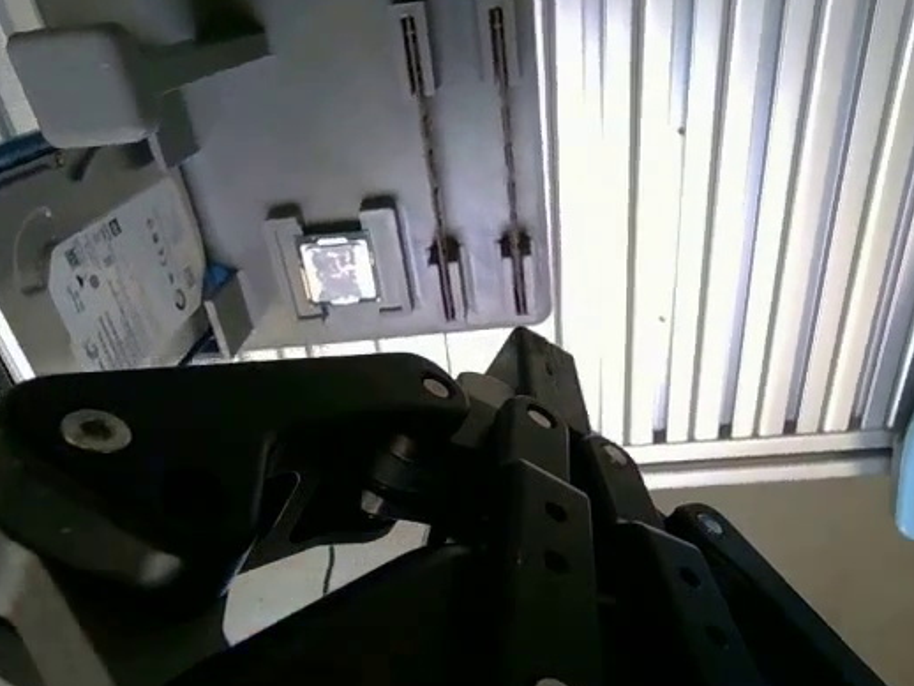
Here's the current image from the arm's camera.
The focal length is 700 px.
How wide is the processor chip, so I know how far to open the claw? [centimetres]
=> 4
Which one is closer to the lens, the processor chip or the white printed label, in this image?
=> white printed label
